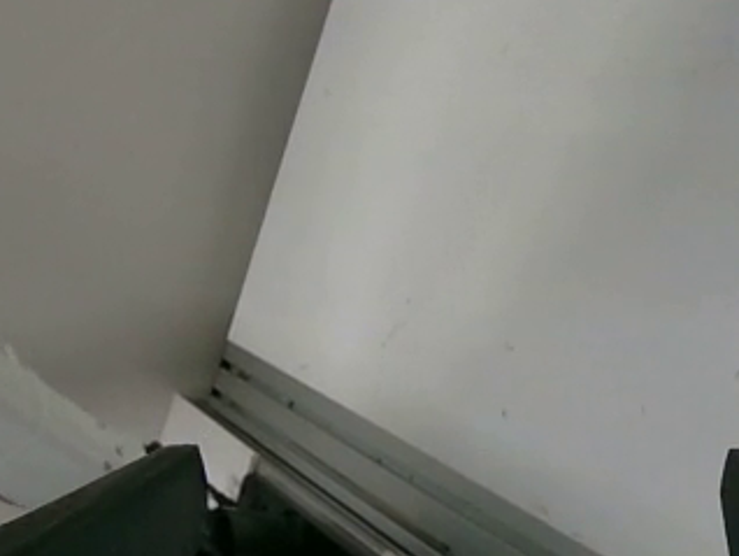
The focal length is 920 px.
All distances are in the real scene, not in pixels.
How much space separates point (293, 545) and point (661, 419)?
0.316 m

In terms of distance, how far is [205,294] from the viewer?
3.017 feet

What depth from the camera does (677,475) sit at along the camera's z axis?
414 millimetres

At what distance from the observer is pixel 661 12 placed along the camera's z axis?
0.505m

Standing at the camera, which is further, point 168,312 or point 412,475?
point 168,312

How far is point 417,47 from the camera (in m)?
0.722

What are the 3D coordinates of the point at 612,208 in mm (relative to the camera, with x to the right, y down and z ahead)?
(135, -39, 497)

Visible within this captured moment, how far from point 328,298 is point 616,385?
1.063 ft

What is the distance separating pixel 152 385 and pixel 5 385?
1.377 feet

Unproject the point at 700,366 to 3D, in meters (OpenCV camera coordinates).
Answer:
(0.158, 0.042, 0.419)

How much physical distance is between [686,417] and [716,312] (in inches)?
2.06

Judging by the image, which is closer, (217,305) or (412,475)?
(412,475)

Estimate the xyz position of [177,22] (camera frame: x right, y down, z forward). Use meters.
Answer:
(-0.170, -0.229, 0.872)

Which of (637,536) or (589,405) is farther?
(589,405)

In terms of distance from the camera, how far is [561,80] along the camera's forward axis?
0.562 metres

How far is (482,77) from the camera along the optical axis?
25.03 inches

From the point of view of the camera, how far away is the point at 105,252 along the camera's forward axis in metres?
0.871

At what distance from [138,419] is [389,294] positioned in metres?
0.360

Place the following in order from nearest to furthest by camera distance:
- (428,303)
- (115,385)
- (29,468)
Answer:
(29,468)
(428,303)
(115,385)

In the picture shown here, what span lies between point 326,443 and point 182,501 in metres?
0.556

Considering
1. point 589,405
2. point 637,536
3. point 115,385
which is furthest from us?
point 115,385

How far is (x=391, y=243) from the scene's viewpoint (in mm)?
681

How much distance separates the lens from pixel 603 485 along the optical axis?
1.479 feet
